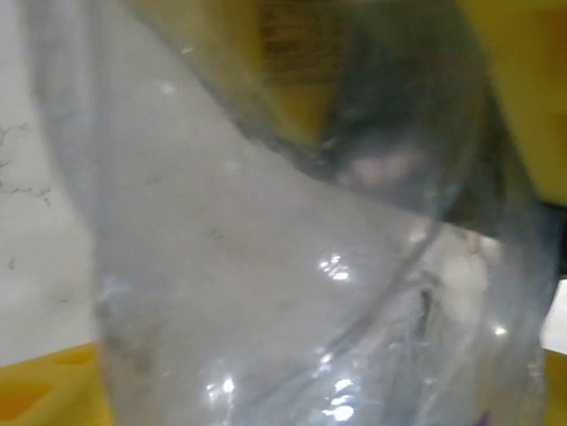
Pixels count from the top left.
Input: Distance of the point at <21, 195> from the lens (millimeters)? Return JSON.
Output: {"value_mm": 261}
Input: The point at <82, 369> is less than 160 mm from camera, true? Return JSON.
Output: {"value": true}
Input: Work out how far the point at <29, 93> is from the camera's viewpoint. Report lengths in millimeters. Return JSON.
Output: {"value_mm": 292}
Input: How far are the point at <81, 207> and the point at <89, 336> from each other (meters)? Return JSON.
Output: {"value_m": 0.078}
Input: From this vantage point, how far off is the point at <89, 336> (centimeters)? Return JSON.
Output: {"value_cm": 25.4}
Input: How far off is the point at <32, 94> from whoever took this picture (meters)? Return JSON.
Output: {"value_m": 0.294}
